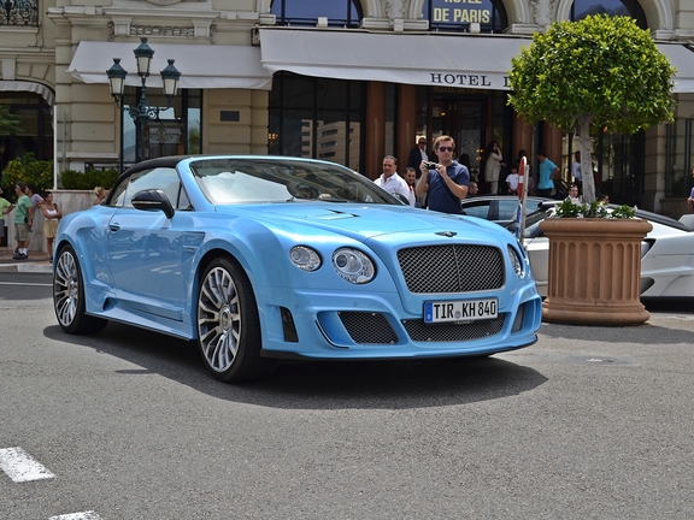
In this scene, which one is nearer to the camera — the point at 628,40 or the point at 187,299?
the point at 187,299

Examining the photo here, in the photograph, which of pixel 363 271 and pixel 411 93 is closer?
pixel 363 271

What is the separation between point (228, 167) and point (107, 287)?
53.5 inches

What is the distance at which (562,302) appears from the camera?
31.4 ft

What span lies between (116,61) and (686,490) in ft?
54.5

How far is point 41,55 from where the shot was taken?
25.3 meters

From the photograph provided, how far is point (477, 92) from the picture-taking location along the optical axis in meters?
24.9

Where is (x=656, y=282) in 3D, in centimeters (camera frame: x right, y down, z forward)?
(332, 24, 1102)

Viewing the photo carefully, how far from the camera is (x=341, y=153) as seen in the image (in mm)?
24453

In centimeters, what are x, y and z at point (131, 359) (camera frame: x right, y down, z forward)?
(-151, 70, 718)

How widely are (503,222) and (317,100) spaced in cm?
1321

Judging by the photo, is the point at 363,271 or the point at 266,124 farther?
the point at 266,124

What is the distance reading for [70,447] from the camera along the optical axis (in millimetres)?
4646

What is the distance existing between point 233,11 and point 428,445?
1967 centimetres

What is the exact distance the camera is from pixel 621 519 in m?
3.67

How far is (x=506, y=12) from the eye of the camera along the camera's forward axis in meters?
24.5

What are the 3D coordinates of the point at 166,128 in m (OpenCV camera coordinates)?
(-4.11, -3.01, 23.31)

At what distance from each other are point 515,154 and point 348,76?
19.5 ft

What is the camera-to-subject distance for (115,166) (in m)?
23.2

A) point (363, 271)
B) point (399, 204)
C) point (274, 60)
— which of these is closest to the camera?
point (363, 271)

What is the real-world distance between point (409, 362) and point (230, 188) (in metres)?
1.72

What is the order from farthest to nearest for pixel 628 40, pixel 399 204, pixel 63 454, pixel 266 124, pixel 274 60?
pixel 266 124, pixel 274 60, pixel 628 40, pixel 399 204, pixel 63 454

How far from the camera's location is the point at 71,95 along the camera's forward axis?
919 inches
